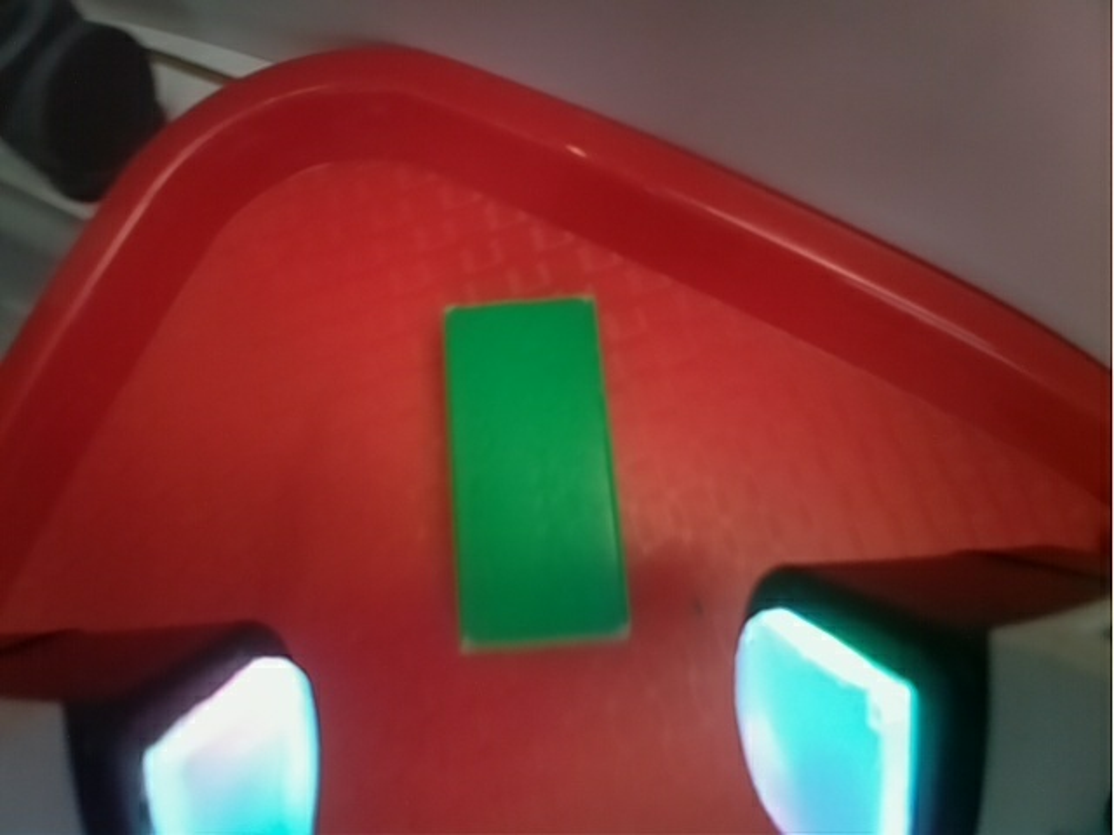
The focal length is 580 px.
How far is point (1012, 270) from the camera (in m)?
0.101
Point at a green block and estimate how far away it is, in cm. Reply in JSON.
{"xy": [535, 512], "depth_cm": 9.9}
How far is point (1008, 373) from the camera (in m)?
0.104
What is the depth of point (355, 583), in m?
0.108
